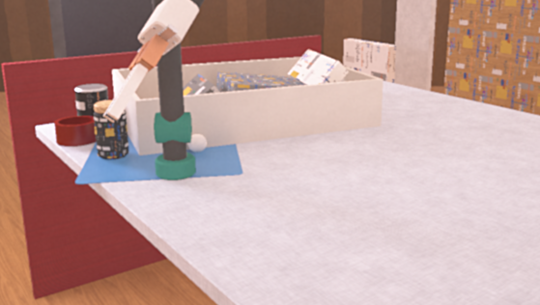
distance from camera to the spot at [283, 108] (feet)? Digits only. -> 4.5
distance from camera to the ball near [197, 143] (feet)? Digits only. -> 4.1
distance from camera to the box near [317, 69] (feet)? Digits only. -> 4.8
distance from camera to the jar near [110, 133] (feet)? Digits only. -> 4.0
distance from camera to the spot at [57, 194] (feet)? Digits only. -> 6.1
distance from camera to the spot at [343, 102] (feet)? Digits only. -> 4.6
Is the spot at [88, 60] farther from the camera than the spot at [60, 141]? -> yes
